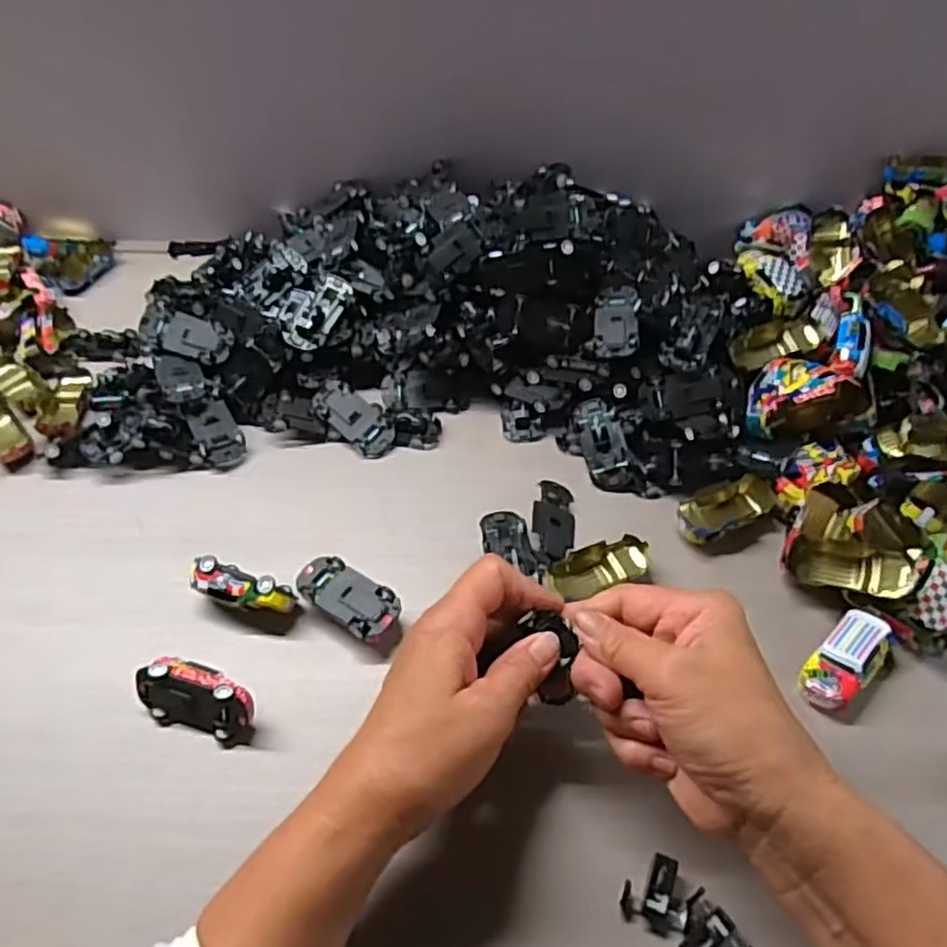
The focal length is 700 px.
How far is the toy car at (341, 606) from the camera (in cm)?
40.7
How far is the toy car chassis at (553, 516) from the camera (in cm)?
45.0
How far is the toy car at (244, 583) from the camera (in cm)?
40.6
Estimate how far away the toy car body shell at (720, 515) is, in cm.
45.2
